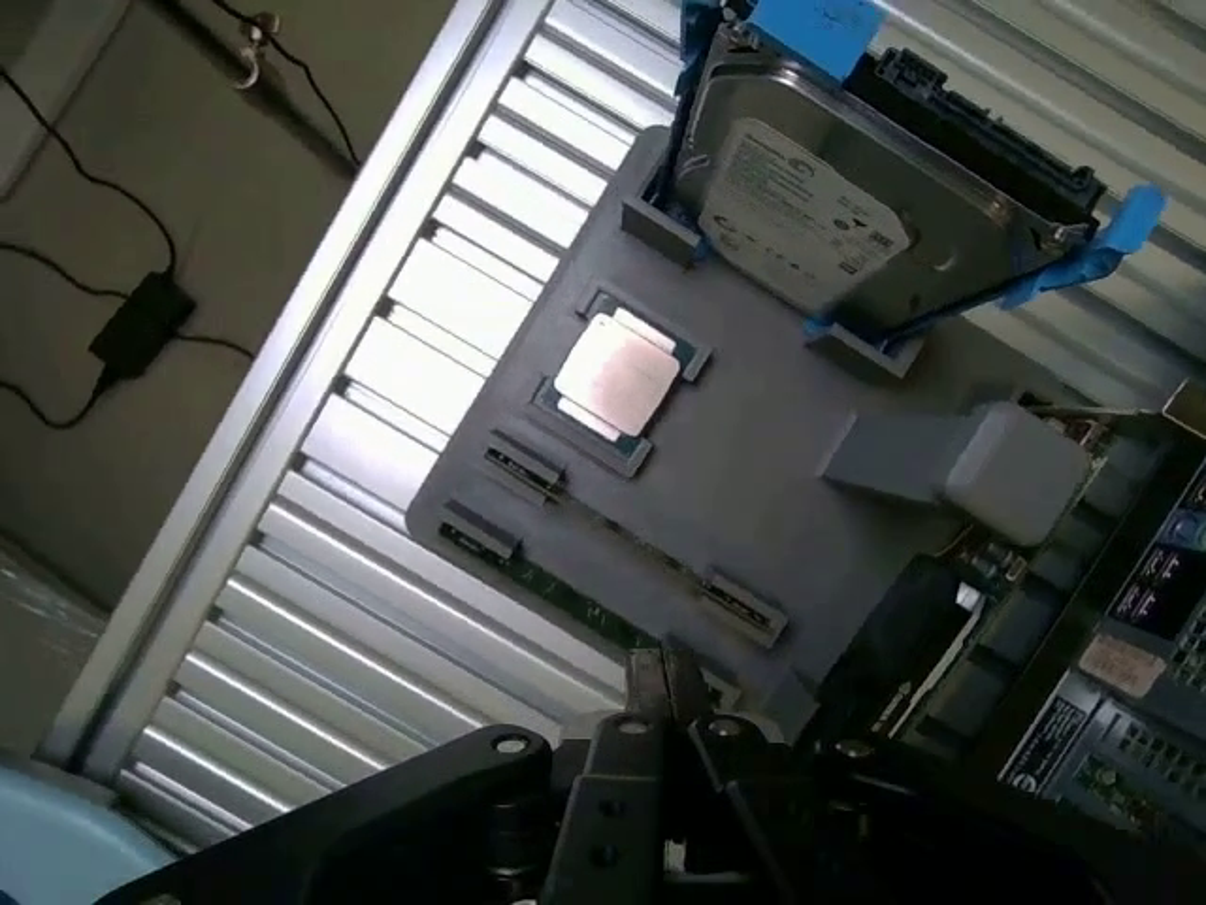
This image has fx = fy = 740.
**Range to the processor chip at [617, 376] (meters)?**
0.307 m

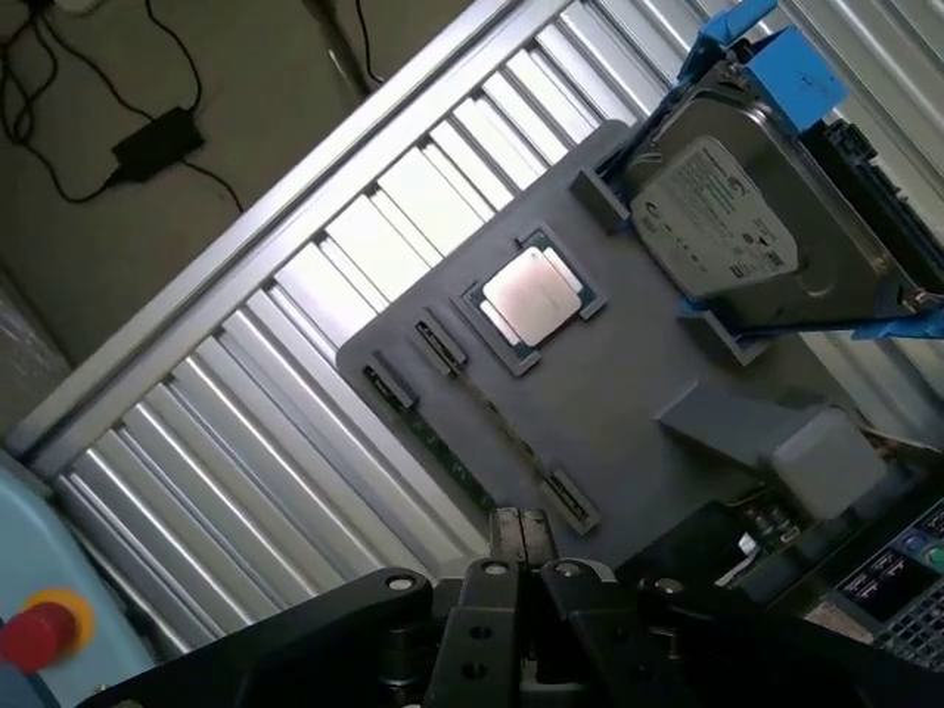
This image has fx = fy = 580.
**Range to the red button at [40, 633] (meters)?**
0.278 m

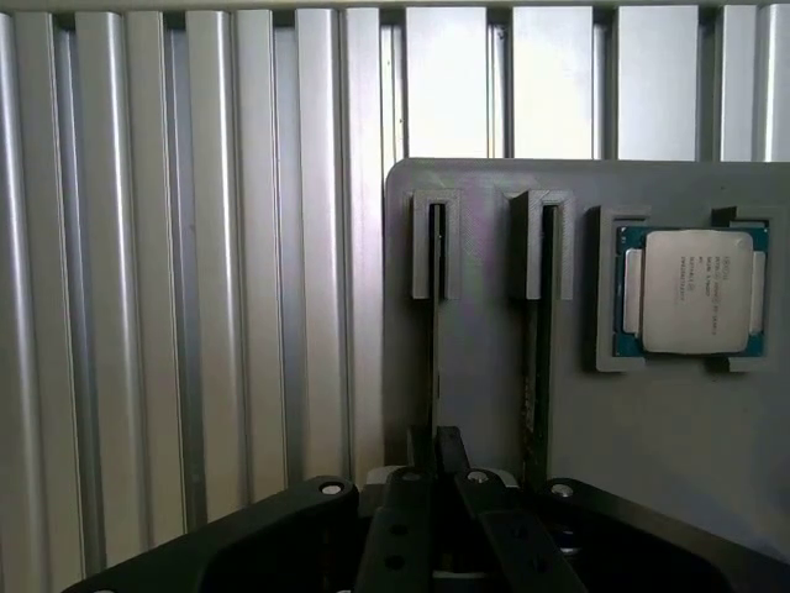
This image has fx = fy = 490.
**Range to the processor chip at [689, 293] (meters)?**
0.166 m

